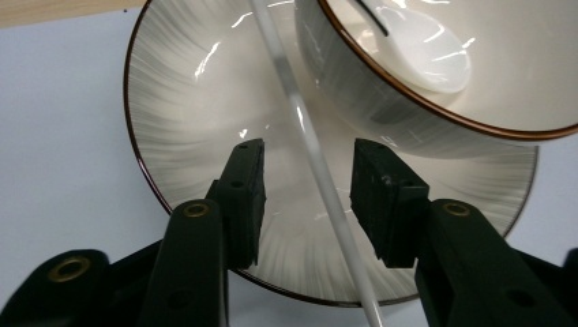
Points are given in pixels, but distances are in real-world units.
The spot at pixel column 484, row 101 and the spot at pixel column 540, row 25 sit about 3.4 centimetres from each other.
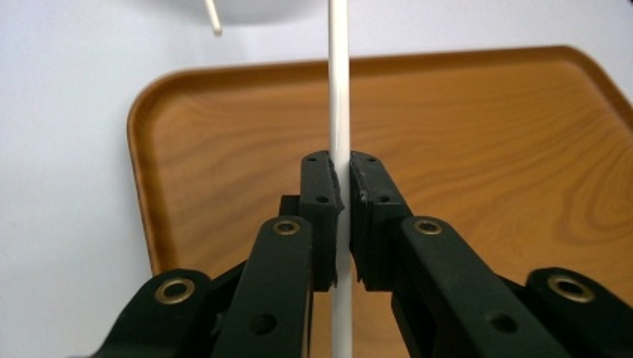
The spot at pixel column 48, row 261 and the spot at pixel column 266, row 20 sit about 17.2 centimetres from each other.
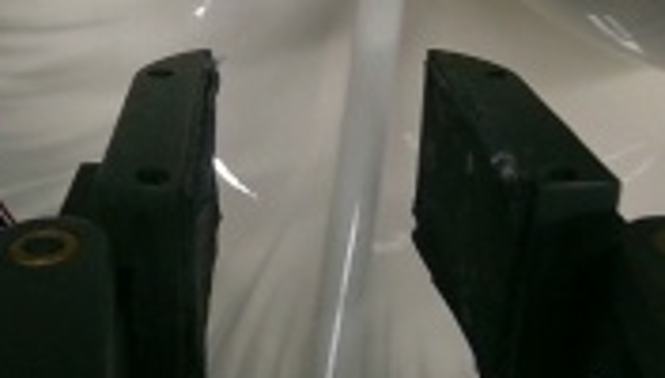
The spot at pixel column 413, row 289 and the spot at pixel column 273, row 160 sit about 3.0 centimetres from each other.
